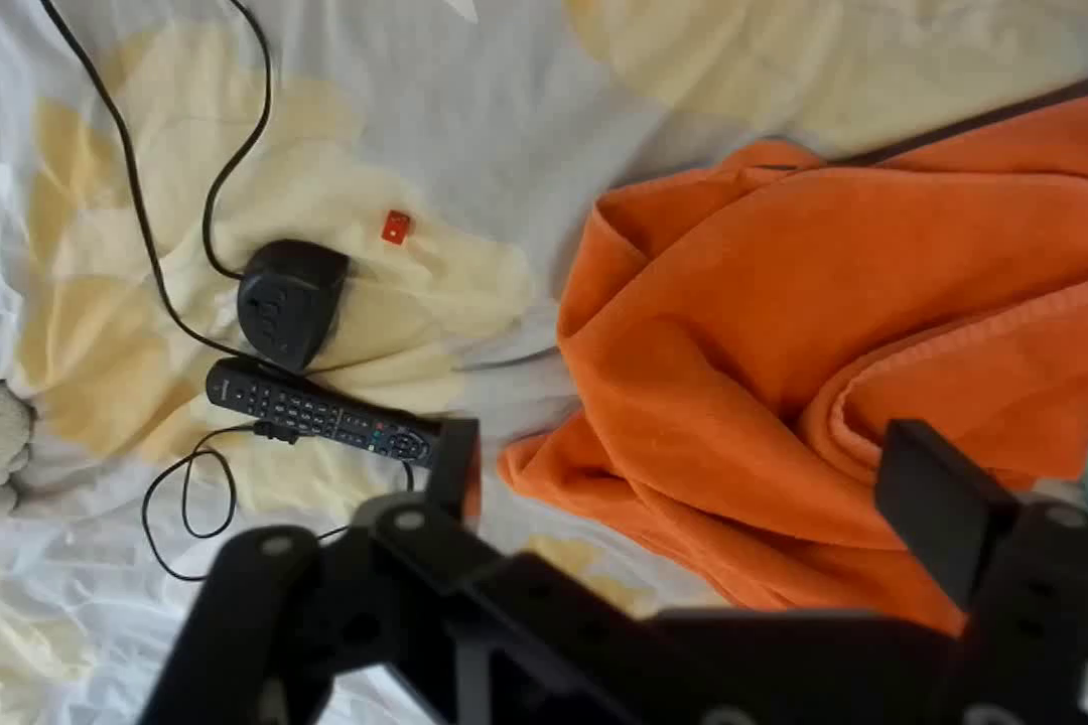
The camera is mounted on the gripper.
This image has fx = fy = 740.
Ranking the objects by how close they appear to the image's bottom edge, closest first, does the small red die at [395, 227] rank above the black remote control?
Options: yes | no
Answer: no
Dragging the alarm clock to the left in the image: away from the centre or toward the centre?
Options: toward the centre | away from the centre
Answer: away from the centre
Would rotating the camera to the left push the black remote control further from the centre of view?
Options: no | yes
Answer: no
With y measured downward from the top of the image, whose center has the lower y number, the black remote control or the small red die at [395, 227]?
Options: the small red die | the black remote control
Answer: the small red die
